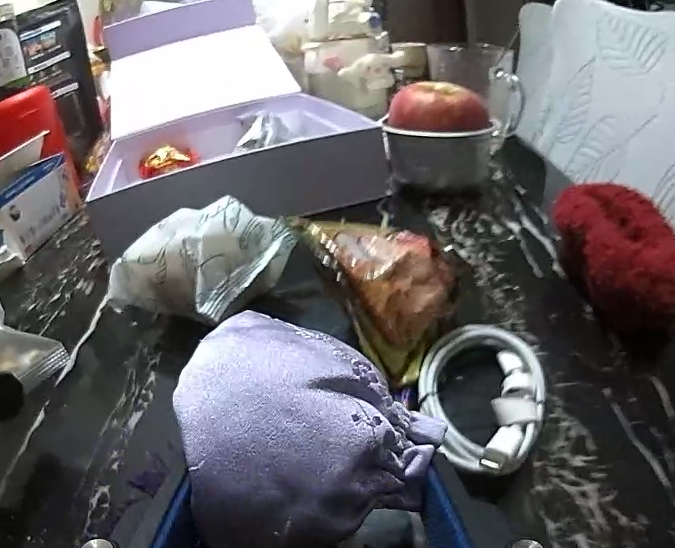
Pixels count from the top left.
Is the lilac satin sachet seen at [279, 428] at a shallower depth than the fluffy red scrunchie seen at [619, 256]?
yes
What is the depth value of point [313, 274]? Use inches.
Looks like 10.5 inches.
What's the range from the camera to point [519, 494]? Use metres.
Depth: 0.134 metres.
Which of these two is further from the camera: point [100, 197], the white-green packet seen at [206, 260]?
point [100, 197]
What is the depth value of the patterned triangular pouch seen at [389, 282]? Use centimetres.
Looks like 17.3 centimetres.
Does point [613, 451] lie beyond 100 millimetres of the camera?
yes
